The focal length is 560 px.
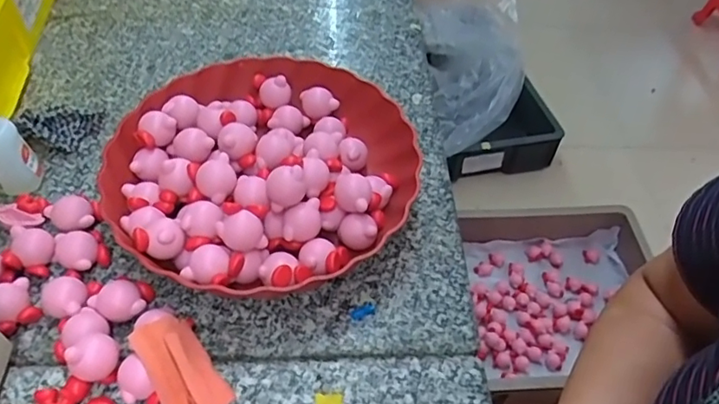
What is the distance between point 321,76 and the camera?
52.4cm

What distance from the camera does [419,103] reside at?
0.575 meters

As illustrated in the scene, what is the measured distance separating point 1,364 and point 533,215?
44.70 inches

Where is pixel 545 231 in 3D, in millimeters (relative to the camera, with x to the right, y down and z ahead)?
(445, 70, 1341)

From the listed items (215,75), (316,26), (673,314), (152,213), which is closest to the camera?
(673,314)

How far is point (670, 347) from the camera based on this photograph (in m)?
0.342

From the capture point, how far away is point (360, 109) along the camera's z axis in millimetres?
515

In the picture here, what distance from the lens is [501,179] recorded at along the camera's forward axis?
159.9 cm

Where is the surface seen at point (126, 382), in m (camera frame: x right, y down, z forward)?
(-0.145, 0.112, 0.348)

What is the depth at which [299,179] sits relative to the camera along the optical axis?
404 mm

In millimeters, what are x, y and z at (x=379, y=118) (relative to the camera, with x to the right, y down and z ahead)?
(18, -75, 503)

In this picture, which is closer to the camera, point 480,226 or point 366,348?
point 366,348

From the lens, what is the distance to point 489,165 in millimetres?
1516

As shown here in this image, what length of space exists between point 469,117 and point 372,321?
1.207 meters

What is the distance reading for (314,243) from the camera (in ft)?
1.366

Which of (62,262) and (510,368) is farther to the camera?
(510,368)

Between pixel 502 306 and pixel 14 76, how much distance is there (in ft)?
3.396

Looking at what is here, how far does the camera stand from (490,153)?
147.0cm

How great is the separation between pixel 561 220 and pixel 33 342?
1.176 meters

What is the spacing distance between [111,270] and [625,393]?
368mm

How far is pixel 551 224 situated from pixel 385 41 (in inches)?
33.18

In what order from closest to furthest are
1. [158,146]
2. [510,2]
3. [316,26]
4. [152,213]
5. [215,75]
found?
[152,213], [158,146], [215,75], [316,26], [510,2]

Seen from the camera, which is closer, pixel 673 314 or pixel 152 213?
pixel 673 314
